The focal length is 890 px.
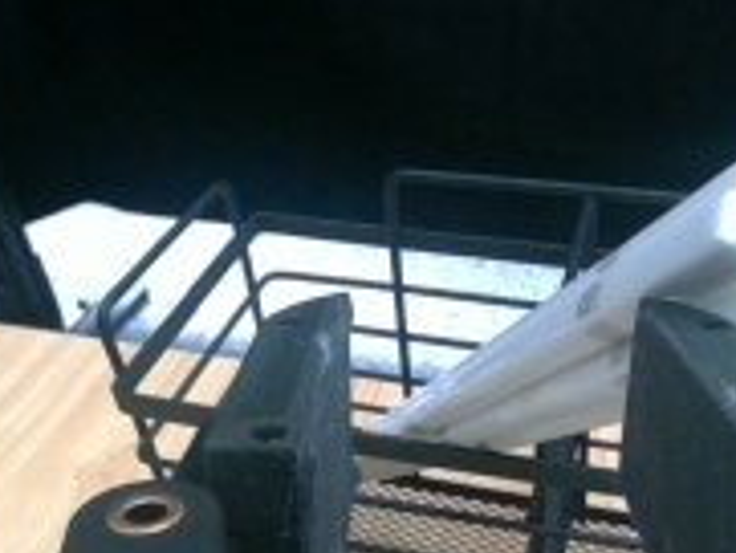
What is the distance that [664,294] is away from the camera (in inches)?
4.14

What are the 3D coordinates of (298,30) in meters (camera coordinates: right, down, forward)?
(-0.090, -0.322, 1.201)

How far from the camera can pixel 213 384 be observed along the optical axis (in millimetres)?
406

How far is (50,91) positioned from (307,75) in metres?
0.438

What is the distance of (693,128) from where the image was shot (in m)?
1.082

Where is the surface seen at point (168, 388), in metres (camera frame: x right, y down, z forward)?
(-0.090, 0.052, 0.406)

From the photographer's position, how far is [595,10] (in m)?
1.050

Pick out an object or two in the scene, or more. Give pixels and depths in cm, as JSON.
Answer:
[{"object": "white spoon handles", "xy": [685, 294], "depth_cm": 10.2}]

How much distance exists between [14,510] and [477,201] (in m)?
0.948

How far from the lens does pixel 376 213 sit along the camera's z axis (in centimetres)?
131.3

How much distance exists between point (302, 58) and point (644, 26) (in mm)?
447

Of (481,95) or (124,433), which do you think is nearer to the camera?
(124,433)

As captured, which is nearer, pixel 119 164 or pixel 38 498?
pixel 38 498

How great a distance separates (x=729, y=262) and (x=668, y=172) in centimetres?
109.0

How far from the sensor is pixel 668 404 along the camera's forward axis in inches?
3.50

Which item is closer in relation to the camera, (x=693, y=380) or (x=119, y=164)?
(x=693, y=380)

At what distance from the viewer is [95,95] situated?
138.4 cm

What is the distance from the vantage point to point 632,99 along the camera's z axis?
1.088m
